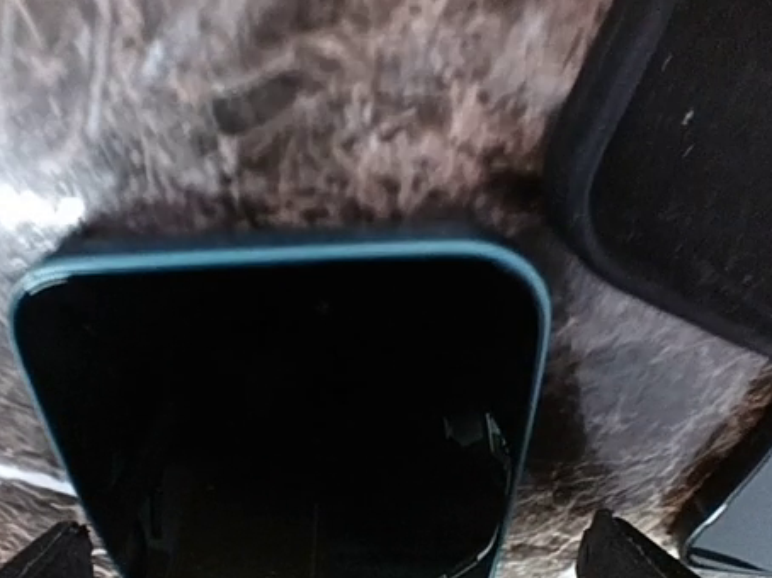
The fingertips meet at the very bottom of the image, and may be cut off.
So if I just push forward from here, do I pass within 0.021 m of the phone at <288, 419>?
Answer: no
